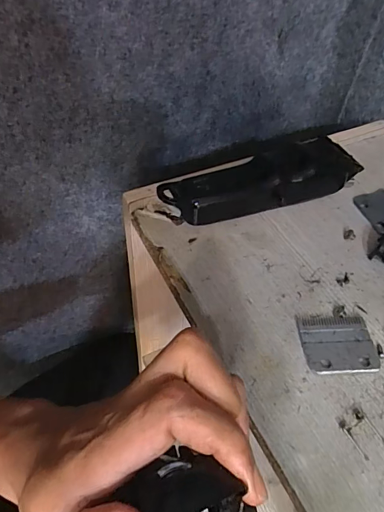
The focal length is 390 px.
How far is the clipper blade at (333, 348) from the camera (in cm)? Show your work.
Endpoints: (301, 345), (375, 346)
Physical size: about 4.8 cm
Apparent size = sqrt((375 - 301)^2 + (346 - 345)^2) = 74 px
Depth = focal length * physical size / apparent size = 390 * 4.8 / 74 = 25.3 cm
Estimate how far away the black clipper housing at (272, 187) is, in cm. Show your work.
Endpoints: (169, 205), (352, 156)
Physical size: about 15.5 cm
Apparent size = sqrt((352 - 169)^2 + (205 - 156)^2) = 189 px
Depth = focal length * physical size / apparent size = 390 * 15.5 / 189 = 32.0 cm
